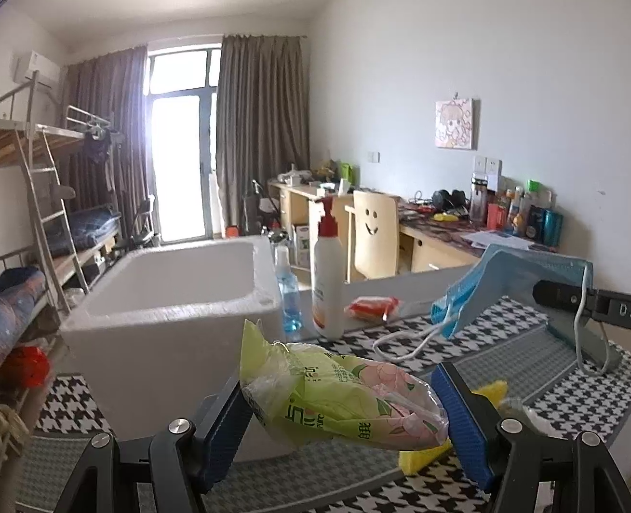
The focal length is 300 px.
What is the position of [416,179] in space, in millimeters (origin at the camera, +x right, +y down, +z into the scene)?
(662, -531, 1868)

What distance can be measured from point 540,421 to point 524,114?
1385 millimetres

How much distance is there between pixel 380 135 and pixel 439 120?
71.1 cm

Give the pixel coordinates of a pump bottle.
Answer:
[328,280]

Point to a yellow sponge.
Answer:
[487,394]

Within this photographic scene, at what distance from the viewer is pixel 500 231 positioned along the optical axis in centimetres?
109.6

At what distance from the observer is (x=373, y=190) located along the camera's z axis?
94.42 inches

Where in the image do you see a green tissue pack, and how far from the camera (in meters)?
[338,401], 0.078 meters

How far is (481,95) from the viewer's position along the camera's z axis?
1227 mm

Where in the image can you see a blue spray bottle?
(289, 300)

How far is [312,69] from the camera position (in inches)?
131.52

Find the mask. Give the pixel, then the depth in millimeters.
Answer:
(511, 285), 194 millimeters

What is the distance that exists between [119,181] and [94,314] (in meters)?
3.572

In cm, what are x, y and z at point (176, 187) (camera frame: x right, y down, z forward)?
(-181.2, -91.9, 349.5)

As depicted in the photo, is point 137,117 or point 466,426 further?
point 137,117

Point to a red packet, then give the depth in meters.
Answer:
(371, 307), 0.462 meters

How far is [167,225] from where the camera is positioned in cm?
358.4

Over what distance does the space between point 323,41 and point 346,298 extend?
3.605 m

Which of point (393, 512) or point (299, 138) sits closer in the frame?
point (393, 512)

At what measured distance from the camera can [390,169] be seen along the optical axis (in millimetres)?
2150

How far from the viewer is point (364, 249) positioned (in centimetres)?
143.1

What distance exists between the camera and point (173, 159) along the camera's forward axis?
337.7 cm

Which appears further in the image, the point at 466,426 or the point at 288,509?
the point at 288,509
